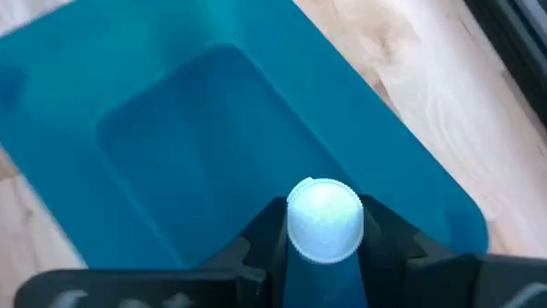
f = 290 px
depth of the spot at <214, 209> (millimeters) = 175
white-capped medicine bottle pixel = <324, 220>
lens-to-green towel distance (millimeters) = Not in frame.
range the spot at <415, 54> to the spot at <341, 271> (millimeters) = 170
